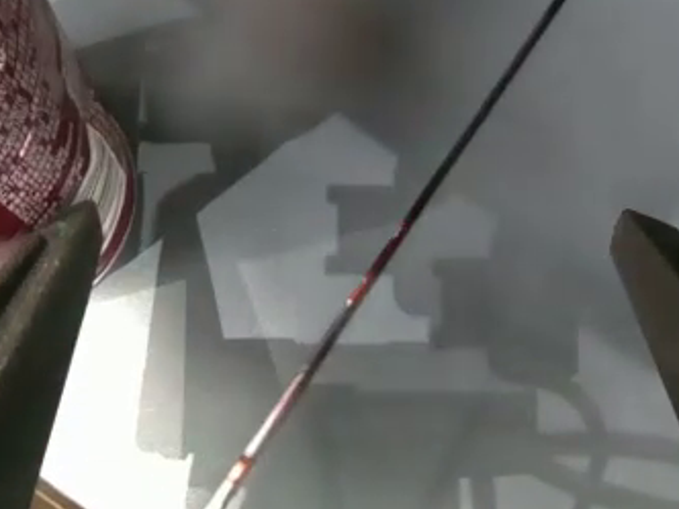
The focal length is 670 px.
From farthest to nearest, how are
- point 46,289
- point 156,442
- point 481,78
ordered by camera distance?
1. point 481,78
2. point 156,442
3. point 46,289

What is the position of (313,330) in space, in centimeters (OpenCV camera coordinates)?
(-0.8, 2.0, 18.2)

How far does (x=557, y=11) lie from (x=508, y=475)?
0.15 m

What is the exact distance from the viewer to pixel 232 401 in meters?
0.17

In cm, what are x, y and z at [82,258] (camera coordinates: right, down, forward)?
(-4.4, 0.1, 11.3)

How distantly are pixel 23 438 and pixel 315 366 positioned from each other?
9.9 cm

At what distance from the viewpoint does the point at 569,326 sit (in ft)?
0.63

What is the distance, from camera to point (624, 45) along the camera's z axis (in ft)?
0.73

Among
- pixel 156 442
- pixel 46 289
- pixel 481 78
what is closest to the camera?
pixel 46 289

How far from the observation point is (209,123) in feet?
0.63

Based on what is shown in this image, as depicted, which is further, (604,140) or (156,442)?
(604,140)

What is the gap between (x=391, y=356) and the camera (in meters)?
0.18

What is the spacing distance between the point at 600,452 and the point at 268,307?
9.8cm

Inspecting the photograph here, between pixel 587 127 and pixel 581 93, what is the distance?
1.2 cm

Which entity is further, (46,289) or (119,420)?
(119,420)

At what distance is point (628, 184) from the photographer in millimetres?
208

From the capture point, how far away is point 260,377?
176 millimetres

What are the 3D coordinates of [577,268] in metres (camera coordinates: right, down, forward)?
(0.069, 0.004, 0.198)

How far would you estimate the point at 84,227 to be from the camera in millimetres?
116

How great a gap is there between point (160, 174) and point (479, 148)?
0.09 m

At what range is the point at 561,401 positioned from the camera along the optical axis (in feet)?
0.61

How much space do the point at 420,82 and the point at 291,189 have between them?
5.4 cm

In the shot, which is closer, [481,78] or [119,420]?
[119,420]
